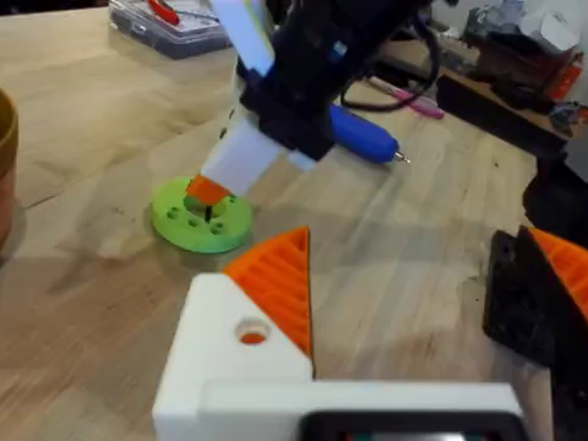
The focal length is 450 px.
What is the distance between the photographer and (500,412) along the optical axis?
7.7cm

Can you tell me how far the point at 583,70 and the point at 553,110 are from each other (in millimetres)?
254

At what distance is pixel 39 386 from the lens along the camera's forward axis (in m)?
0.260

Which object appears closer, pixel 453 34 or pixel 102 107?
pixel 102 107

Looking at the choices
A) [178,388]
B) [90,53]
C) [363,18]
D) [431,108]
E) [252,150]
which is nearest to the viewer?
[178,388]

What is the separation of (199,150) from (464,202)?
1.203 feet

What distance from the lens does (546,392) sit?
383 mm

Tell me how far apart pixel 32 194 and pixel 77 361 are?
167mm

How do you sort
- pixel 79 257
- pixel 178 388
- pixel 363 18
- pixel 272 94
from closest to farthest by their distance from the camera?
1. pixel 178 388
2. pixel 363 18
3. pixel 272 94
4. pixel 79 257

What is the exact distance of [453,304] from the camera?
0.436 metres

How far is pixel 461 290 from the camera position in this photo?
0.457 metres

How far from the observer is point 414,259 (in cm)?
47.4

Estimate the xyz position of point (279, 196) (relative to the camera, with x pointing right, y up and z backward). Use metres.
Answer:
(-0.015, 0.026, -0.487)

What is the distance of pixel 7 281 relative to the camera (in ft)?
1.003

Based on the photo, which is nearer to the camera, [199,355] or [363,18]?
[199,355]

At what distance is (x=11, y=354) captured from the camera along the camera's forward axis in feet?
0.882

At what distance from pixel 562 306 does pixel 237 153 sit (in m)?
0.210

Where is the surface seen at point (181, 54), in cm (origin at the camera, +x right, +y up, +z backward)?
(-16.9, 25.1, -68.3)

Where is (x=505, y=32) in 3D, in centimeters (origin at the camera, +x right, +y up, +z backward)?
(91.2, 81.1, -190.3)

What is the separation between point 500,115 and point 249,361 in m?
1.920

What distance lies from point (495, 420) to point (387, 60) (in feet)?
4.900

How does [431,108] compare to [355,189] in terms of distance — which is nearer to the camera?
[355,189]

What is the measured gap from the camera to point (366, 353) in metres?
0.354
